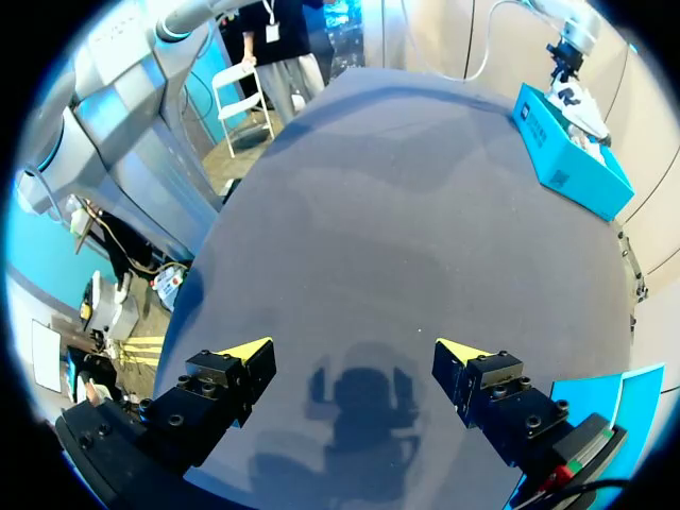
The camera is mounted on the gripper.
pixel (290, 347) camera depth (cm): 27
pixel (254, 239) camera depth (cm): 35
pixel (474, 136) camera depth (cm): 43
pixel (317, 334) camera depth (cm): 27
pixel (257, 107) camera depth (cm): 198
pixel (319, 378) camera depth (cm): 25
